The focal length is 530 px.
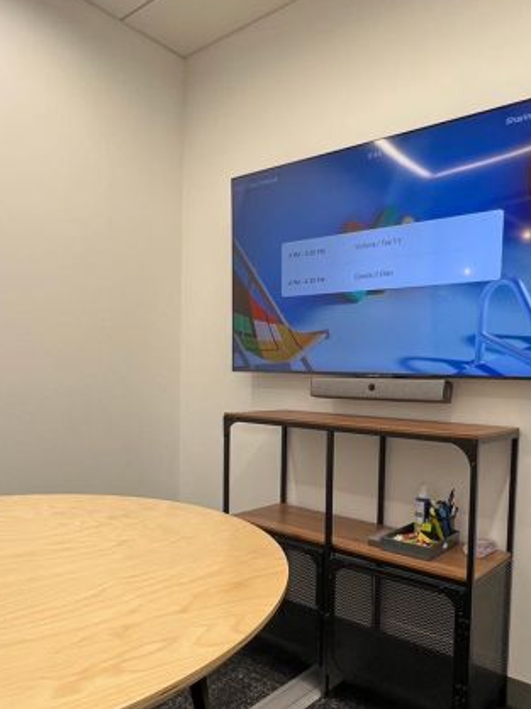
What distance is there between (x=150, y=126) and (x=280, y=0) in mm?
883

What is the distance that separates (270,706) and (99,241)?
225 centimetres

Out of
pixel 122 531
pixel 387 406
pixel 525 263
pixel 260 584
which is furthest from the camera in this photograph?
pixel 387 406

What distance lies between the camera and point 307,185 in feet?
7.97

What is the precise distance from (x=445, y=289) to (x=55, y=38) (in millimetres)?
2116

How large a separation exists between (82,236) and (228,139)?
916 mm

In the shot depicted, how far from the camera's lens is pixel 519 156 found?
1.83 metres

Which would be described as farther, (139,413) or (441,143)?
(139,413)

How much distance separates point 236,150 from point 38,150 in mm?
940

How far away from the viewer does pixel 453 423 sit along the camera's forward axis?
2.01 m

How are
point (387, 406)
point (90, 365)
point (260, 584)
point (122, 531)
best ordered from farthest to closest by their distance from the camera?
point (90, 365), point (387, 406), point (122, 531), point (260, 584)

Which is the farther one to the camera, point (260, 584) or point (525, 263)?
point (525, 263)

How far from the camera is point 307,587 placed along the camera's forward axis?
2019 mm

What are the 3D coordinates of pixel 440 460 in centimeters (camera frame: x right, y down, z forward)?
(71, 44, 205)

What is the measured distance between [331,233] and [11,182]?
141 centimetres

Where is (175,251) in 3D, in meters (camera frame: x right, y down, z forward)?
(-0.49, -0.54, 3.17)

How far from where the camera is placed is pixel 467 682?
1534mm

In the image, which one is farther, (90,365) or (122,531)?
(90,365)

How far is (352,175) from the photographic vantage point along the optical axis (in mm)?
2275

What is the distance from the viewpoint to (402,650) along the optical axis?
170 centimetres

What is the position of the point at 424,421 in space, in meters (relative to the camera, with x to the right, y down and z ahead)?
(0.64, 0.28, 2.05)

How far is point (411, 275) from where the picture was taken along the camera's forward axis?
2086 mm

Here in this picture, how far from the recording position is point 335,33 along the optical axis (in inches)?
101
